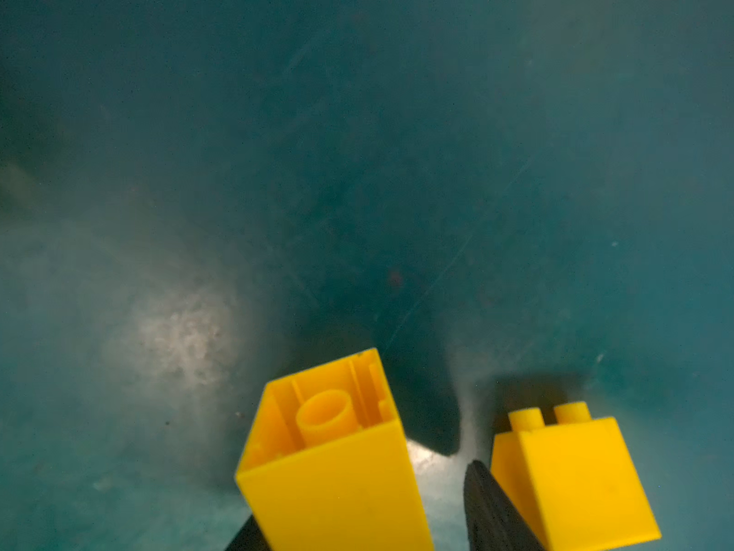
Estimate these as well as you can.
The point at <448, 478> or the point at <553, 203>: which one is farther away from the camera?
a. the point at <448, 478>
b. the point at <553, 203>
a
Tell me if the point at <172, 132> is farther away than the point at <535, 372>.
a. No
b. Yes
a
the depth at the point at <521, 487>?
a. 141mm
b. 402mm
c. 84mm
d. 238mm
c
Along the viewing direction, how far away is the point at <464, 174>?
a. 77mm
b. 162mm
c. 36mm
a
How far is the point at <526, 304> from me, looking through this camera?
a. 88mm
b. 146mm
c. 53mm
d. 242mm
a
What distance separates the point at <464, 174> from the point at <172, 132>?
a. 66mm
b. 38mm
a
